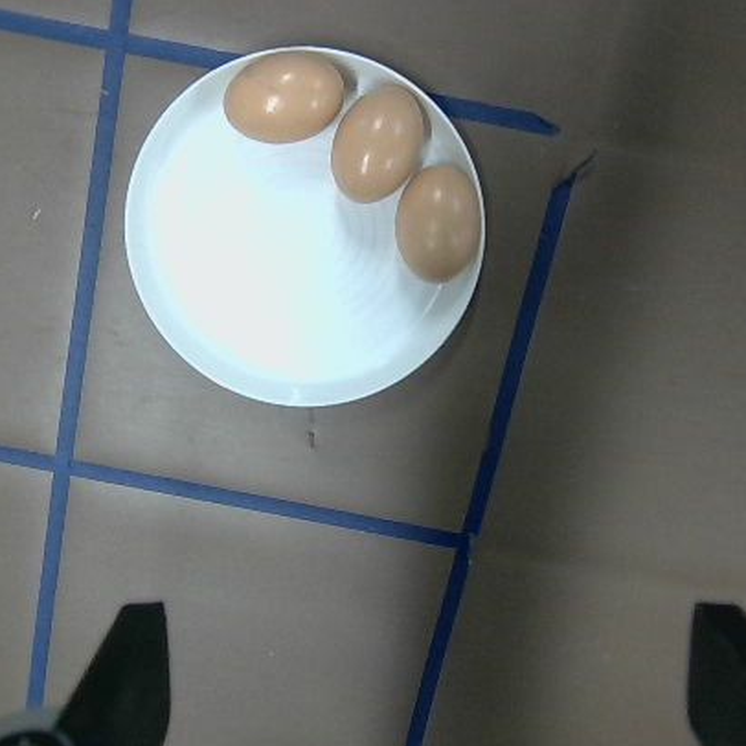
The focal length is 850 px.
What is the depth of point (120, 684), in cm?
11.7
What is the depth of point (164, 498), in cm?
48.7
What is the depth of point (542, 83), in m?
0.42
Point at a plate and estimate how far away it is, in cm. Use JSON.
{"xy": [274, 280], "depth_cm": 45.0}
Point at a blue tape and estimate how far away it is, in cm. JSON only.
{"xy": [83, 469], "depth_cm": 48.5}
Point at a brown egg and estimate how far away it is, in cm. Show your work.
Position in the image: (381, 129)
Opposite edges: (338, 184), (418, 104)
Apparent size = √((418 − 338)² + (184 − 104)²) = 113 px
Actual size ≈ 5.4 cm
Distance from the camera = focal length × actual size / apparent size = 850 × 5.4 / 113 = 40.6 cm
